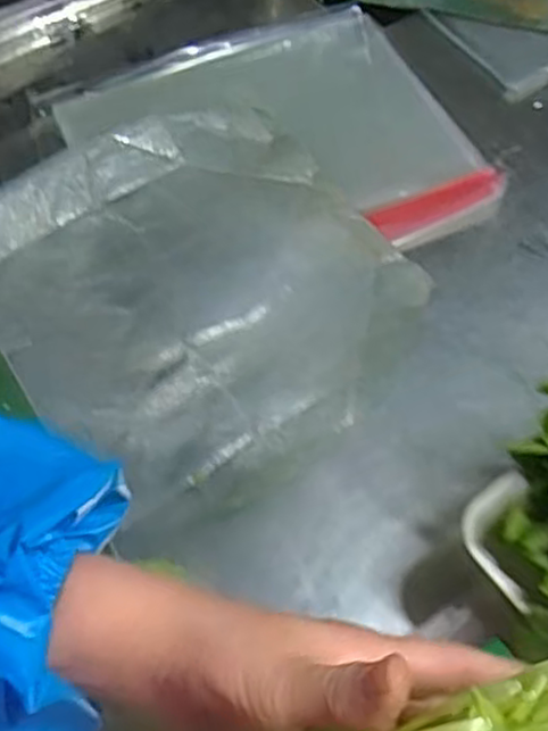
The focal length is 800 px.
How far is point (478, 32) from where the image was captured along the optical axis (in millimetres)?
727

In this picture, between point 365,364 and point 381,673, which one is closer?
point 381,673

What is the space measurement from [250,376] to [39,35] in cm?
41.2

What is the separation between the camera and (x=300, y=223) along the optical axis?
24.20 inches

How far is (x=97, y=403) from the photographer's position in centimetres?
56.6

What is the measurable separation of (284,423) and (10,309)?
0.226 m

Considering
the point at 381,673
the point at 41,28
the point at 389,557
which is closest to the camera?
the point at 381,673

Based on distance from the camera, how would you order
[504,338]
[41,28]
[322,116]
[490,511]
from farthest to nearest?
[41,28] → [322,116] → [504,338] → [490,511]

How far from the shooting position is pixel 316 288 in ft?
1.943

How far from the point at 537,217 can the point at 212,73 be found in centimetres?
31.3

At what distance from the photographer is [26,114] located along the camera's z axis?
0.690 meters

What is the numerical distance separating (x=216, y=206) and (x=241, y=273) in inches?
2.72

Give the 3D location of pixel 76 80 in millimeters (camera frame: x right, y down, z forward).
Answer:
(-173, -250, 692)

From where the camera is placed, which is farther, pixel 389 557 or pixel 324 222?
pixel 324 222

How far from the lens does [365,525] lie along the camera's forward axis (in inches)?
20.78

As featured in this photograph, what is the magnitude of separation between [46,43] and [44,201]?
21.3 centimetres

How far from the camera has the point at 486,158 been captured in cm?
65.5

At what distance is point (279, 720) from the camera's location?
288 mm

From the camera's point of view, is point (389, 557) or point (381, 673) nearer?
point (381, 673)

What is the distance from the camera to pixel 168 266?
1.959 feet

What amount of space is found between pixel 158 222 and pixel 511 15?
402 mm

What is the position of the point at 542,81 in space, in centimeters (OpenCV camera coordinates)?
(24.4, -25.8, 69.5)

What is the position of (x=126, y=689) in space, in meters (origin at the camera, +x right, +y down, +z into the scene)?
(-0.058, 0.129, 0.336)
